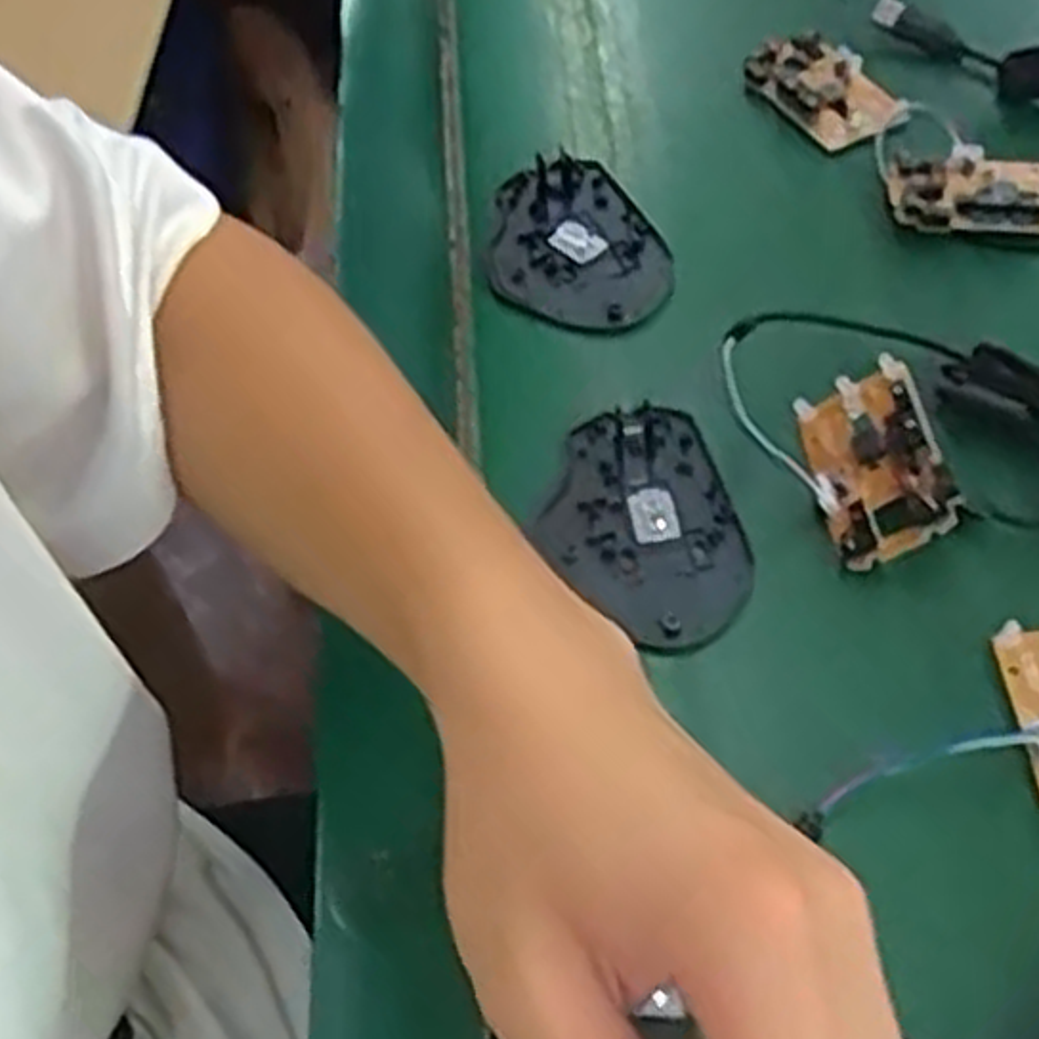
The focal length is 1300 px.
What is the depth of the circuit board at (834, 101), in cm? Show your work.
Endpoints: (764, 40), (880, 134)
True size ≈ 7.0 cm
Apparent size = √((880 − 764)² + (134 − 40)²) = 149 px
Depth = focal length × true size / apparent size = 1300 × 7.0 / 149 = 61.1 cm
